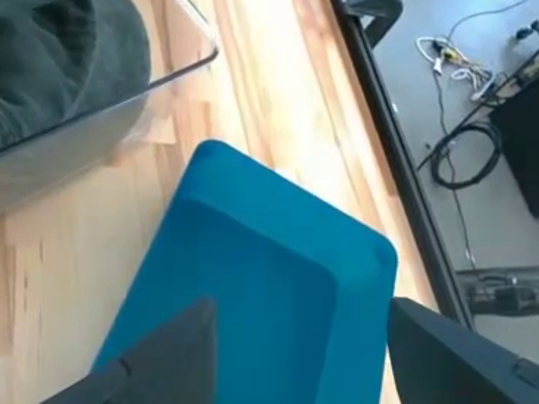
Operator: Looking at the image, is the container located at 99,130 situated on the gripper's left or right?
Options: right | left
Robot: left
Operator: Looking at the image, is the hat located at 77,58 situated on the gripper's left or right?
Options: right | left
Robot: left
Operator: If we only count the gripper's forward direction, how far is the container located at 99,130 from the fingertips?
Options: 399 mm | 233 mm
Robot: 233 mm
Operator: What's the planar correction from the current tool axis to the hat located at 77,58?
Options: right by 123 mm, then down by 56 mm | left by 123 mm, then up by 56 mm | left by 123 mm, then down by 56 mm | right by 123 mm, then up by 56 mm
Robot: left by 123 mm, then up by 56 mm
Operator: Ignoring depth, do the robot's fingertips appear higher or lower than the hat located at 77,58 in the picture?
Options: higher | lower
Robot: lower
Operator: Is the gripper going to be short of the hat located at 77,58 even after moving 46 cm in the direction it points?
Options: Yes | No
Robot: No
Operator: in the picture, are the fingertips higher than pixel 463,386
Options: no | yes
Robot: yes
